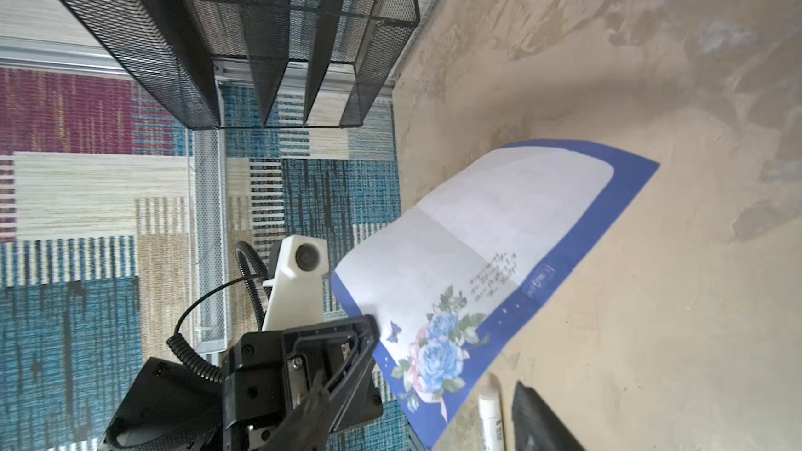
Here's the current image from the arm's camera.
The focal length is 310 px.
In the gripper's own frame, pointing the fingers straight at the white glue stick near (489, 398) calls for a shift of 0.082 m to the right and 0.239 m down.
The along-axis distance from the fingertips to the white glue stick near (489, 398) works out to 0.179 m.
